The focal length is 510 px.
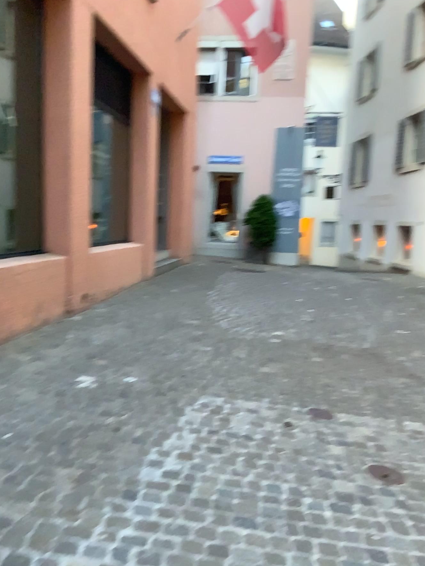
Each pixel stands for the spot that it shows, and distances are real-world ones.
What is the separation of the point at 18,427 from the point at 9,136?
295 cm

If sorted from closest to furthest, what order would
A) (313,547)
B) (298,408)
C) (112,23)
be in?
(112,23) < (313,547) < (298,408)

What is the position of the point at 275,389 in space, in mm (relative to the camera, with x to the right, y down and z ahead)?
(483, 827, 3937)

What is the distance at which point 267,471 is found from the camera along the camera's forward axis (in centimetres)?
268

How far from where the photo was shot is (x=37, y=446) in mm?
2641

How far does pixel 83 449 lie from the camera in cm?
267

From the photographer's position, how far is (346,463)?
2.86m

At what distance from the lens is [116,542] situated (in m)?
1.96

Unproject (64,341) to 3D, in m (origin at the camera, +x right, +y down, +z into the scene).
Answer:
(-1.32, 0.53, 4.53)

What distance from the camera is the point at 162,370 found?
13.4ft

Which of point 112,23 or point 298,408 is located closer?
point 112,23

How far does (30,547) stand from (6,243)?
3456 millimetres

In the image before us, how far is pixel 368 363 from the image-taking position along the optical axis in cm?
489

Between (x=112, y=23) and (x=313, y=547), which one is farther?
(x=313, y=547)

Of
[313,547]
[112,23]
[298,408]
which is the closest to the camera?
[112,23]

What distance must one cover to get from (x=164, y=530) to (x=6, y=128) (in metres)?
3.89

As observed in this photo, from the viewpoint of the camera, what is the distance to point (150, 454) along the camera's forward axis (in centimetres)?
270

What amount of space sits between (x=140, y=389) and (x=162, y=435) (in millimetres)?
720

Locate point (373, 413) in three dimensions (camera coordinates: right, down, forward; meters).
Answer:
(1.16, 0.94, 3.67)

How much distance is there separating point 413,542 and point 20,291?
3706 mm

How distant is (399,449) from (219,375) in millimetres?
1510

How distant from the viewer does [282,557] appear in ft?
6.58
